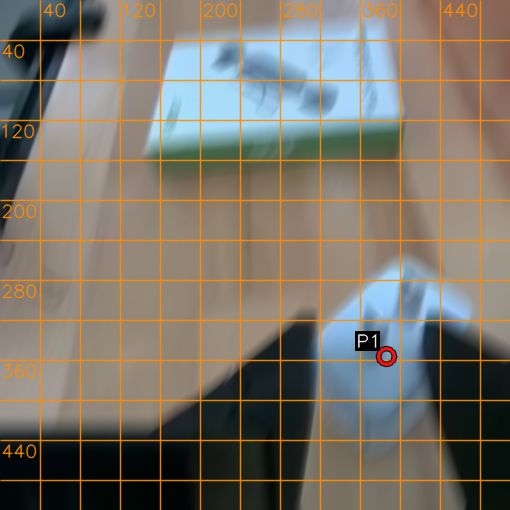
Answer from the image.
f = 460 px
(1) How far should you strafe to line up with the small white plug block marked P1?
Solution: 0.5 cm right
